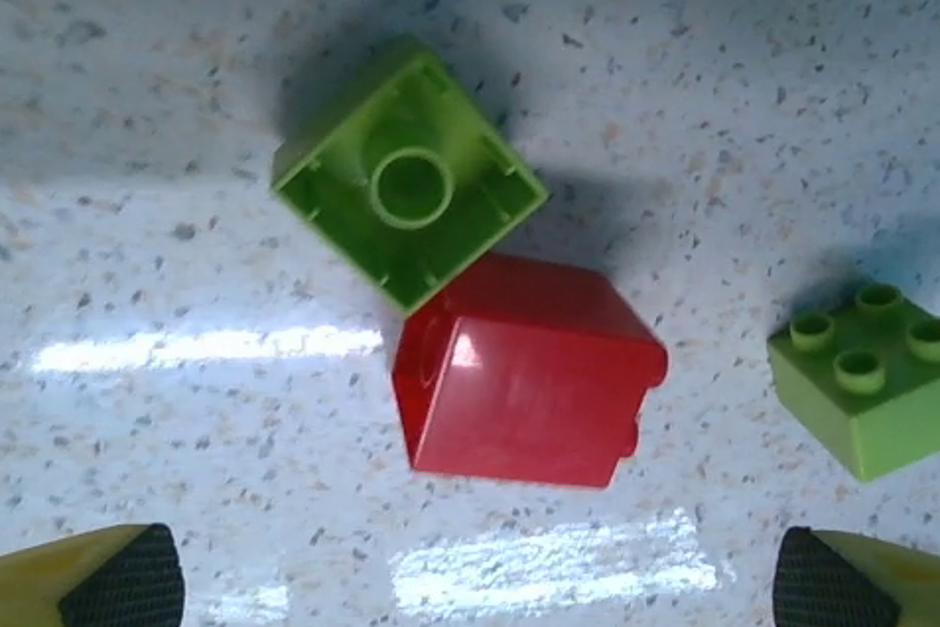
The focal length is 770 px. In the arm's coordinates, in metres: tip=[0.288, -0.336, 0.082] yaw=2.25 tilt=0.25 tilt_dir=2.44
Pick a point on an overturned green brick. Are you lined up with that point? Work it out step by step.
Overturned green brick: at (408, 194)
Spot straight below the gripper: (420, 392)
Gap right in the image ~ 0.001 m
Gap up in the image ~ 0.031 m
Image right, in the arm's axes = (cos(yaw), sin(yaw)) = (cos(2.25), sin(2.25)) = (-0.628, 0.778)
Image up, in the arm's axes = (-sin(yaw), cos(yaw)) = (-0.778, -0.628)
Move = gap right * image right + gap up * image up = 0.001 * (-0.628, 0.778) + 0.031 * (-0.778, -0.628) = (-0.025, -0.019) m
Goal = tip + move = (0.288, -0.336) + (-0.025, -0.019) = (0.263, -0.355) m
Distance to move = sqrt((-0.025)**2 + (-0.019)**2) = 0.031 m
Lined up (within 0.02 m)? 0.031 >= 0.02, so no
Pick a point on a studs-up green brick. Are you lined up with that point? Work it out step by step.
Studs-up green brick: at (881, 375)
Spot straight below the gripper: (420, 392)
Gap right in the image ~ 0.092 m
Gap up in the image ~ -0.009 m, after correcting for the viewing angle (in raw pixels, the point is above the landing spot)
Image right, in the arm's axes = (cos(yaw), sin(yaw)) = (cos(2.25), sin(2.25)) = (-0.628, 0.778)
Image up, in the arm's axes = (-sin(yaw), cos(yaw)) = (-0.778, -0.628)
Move = gap right * image right + gap up * image up = 0.092 * (-0.628, 0.778) + (-0.009) * (-0.778, -0.628) = (-0.051, 0.077) m
Goal = tip + move = (0.288, -0.336) + (-0.051, 0.077) = (0.237, -0.259) m
Distance to move = sqrt((-0.051)**2 + 0.077**2) = 0.092 m
Lined up (within 0.02 m)? 0.092 >= 0.02, so no
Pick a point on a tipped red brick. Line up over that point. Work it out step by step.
Tipped red brick: at (527, 371)
Spot straight below the gripper: (420, 392)
Gap right in the image ~ 0.018 m
Gap up in the image ~ 0.003 m
Image right, in the arm's axes = (cos(yaw), sin(yaw)) = (cos(2.25), sin(2.25)) = (-0.628, 0.778)
Image up, in the arm's axes = (-sin(yaw), cos(yaw)) = (-0.778, -0.628)
Move = gap right * image right + gap up * image up = 0.018 * (-0.628, 0.778) + 0.003 * (-0.778, -0.628) = (-0.014, 0.012) m
Goal = tip + move = (0.288, -0.336) + (-0.014, 0.012) = (0.274, -0.324) m
Distance to move = sqrt((-0.014)**2 + 0.012**2) = 0.018 m
Lined up before the move (within 0.02 m)? 0.018 < 0.02, so yes
